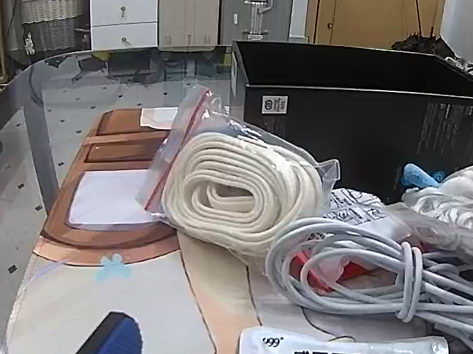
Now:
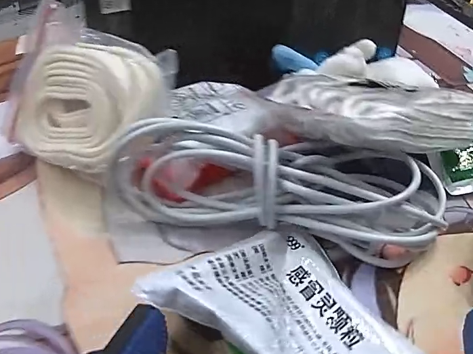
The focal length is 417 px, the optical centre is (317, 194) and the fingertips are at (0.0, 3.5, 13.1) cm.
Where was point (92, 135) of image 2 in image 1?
[252, 221]
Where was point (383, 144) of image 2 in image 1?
out of view
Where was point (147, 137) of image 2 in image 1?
[309, 233]
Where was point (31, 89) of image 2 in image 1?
[182, 168]
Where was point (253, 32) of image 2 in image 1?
[384, 147]
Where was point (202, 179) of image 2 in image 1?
[345, 274]
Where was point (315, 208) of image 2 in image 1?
[447, 307]
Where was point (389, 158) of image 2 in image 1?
out of view
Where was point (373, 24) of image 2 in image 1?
out of view
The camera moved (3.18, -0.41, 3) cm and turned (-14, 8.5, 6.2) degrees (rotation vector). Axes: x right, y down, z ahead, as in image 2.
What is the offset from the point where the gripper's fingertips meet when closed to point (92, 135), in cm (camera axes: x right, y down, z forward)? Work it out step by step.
Match in image 1: (252, 221)
Lens distortion: too large to triangulate
Depth by eye ≈ 14.7 cm
Right of the camera ≈ -8.9 cm
Down from the camera ≈ -2.4 cm
Offset = (right, down, depth) - fingertips = (-8.9, -2.4, 14.7) - (0.0, 3.5, 13.1) = (-8.9, -5.9, 1.6) cm
Would the fingertips close on that exact spot? no
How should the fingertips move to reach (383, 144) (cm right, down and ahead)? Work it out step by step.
Match in image 1: out of view, so can't triangulate
Depth by eye ≈ 14.0 cm
Right of the camera = (x - centre x) * depth / focal length = (383 - 317) * 14.0 / 417 = 2.2 cm
Down from the camera = (y - centre y) * depth / focal length = (144 - 194) * 14.0 / 417 = -1.7 cm
Offset = (right, down, depth) - fingertips = (2.2, -1.7, 14.0) - (0.0, 3.5, 13.1) = (2.2, -5.2, 0.9) cm
Would the fingertips close on that exact spot? no
